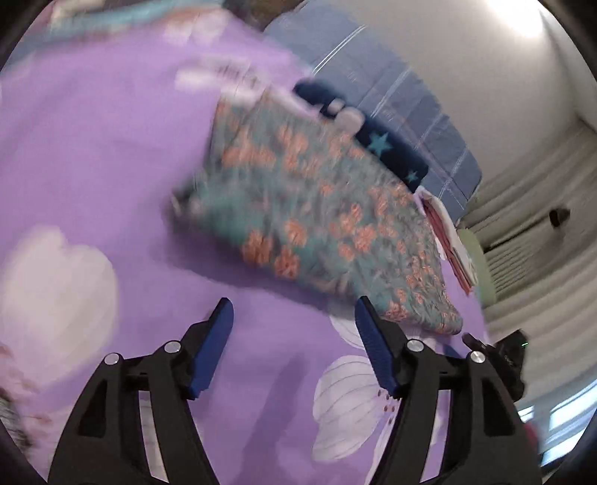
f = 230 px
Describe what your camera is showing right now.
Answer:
Two black gripper fingers with blue pads are held over a bed with a purple floral sheet, where a piece of floral fabric lies in front of some pillows.
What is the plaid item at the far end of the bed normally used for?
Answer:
It is normally used to rest your head on while lying down.
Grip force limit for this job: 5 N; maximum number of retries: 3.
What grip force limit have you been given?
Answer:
The grip force limit is 5 N.
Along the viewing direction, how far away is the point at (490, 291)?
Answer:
92.9 cm.
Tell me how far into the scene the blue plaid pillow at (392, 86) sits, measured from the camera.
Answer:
79.9 cm.
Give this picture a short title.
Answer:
Gripper Over a Floral Bed
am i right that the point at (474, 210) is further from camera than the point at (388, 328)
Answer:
Yes.
